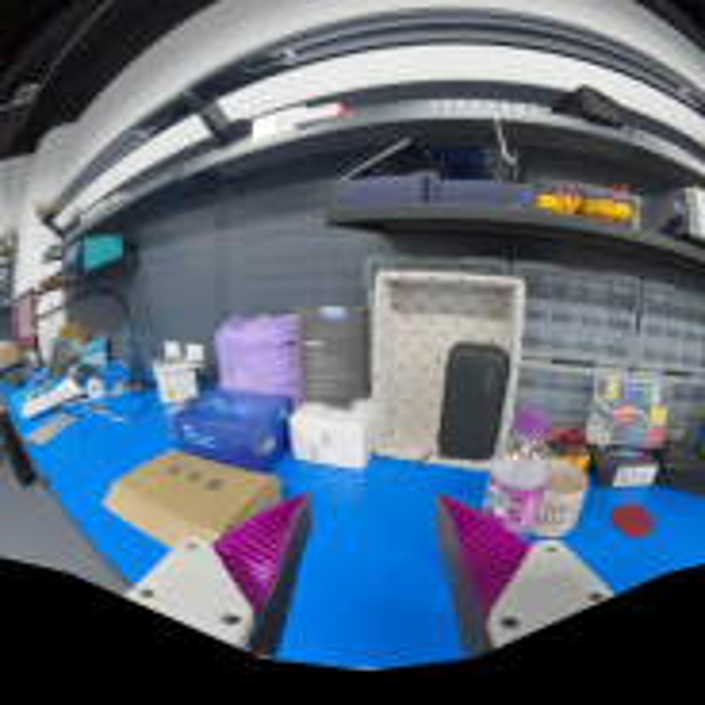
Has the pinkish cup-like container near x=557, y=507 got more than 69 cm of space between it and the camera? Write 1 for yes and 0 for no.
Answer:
0
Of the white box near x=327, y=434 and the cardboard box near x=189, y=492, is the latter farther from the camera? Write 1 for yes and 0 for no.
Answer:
0
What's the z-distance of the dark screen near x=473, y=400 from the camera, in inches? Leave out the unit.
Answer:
21.5
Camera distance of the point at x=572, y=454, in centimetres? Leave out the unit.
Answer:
49.6
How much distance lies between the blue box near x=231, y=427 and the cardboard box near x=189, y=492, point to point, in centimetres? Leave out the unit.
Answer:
15.0
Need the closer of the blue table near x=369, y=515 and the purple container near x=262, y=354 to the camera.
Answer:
blue table
